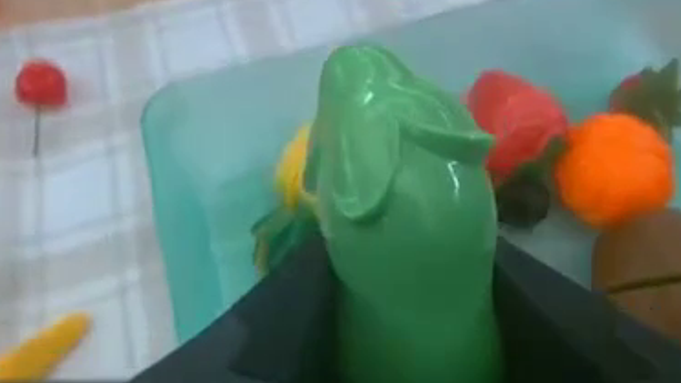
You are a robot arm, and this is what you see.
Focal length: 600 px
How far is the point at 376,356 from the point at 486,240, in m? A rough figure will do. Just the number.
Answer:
0.02
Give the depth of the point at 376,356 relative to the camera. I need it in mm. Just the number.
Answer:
86
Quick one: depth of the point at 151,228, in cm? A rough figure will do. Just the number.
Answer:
29
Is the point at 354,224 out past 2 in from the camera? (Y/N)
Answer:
Y.
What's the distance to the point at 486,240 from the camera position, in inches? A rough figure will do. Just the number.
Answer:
3
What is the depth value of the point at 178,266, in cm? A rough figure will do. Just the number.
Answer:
26
